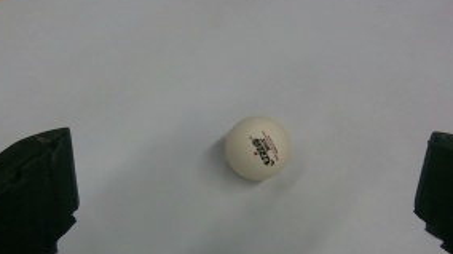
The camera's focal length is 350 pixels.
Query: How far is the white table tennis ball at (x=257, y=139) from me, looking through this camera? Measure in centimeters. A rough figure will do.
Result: 20 cm
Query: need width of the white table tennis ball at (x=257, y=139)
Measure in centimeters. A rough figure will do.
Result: 4 cm
